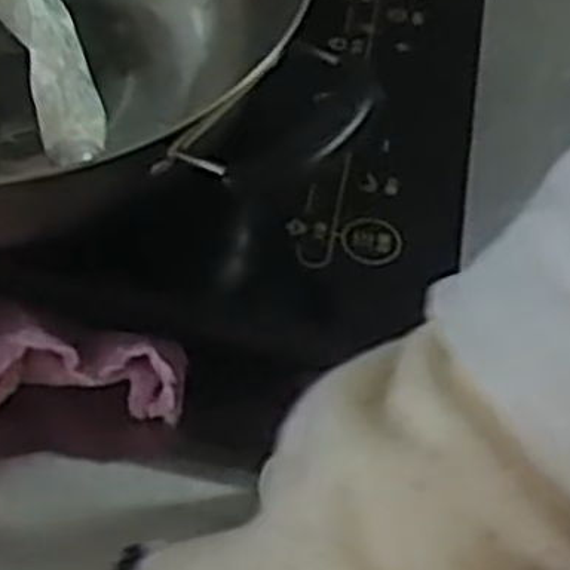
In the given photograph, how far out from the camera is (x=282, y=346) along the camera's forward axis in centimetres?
47.1

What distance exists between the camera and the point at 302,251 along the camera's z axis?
465 mm

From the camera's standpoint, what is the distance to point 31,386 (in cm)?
48.1

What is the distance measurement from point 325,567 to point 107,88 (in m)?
0.270

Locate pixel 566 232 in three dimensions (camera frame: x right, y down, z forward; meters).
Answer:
(0.080, -0.016, 0.342)

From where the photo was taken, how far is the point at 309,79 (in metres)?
0.428

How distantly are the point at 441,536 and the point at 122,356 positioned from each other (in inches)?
6.68

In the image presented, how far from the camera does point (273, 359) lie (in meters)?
0.473

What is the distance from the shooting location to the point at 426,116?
506 mm

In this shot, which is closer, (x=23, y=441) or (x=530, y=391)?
(x=530, y=391)

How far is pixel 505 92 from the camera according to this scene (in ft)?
1.998

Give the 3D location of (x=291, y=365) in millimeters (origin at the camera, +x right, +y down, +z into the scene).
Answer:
(2, 32, 474)

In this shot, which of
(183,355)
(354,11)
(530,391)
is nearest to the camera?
(530,391)

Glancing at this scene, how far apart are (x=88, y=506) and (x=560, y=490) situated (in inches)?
13.75

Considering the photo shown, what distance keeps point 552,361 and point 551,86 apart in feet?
1.054

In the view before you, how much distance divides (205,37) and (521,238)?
22.1cm

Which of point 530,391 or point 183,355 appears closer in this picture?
point 530,391

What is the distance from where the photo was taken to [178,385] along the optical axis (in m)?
0.458

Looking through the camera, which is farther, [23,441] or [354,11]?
[354,11]

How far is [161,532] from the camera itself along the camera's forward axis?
0.641m

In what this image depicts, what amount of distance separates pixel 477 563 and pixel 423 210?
18.4cm

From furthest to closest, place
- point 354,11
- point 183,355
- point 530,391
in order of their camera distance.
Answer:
1. point 354,11
2. point 183,355
3. point 530,391

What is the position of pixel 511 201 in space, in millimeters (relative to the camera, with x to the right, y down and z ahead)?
(111, -42, 587)
